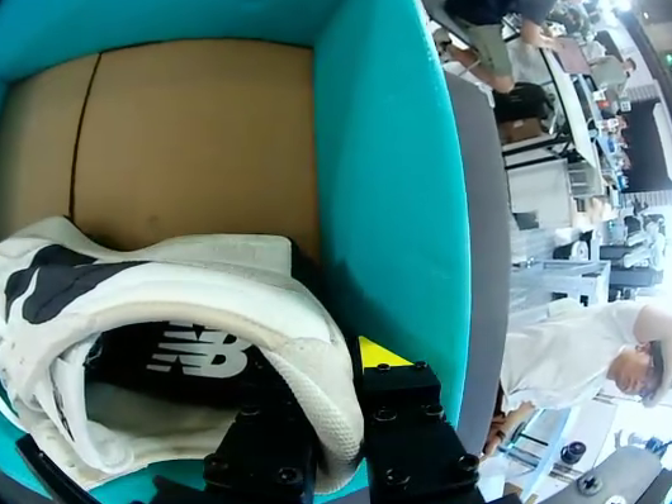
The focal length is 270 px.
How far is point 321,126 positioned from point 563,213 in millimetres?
1871

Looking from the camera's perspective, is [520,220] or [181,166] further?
[520,220]

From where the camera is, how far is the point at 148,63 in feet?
0.456

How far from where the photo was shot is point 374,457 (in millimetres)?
52

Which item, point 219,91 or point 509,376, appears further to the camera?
point 509,376

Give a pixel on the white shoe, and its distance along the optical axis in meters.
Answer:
[192,310], 0.063 meters

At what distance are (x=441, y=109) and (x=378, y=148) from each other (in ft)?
0.156

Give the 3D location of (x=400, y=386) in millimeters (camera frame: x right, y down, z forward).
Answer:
(20, 42, 74)

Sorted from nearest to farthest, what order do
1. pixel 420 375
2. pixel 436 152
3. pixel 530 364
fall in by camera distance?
pixel 420 375
pixel 436 152
pixel 530 364

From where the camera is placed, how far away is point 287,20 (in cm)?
15.8

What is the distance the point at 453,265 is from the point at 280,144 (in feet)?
0.526

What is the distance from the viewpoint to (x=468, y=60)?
1014 mm

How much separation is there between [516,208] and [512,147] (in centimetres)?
47.5

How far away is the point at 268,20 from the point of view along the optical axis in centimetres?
15.4

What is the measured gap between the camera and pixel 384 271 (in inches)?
5.72

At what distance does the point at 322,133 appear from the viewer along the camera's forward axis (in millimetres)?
197

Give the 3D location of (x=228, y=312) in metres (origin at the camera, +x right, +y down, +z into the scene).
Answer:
(-0.028, 0.016, 0.066)

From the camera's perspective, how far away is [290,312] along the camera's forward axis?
0.073 m
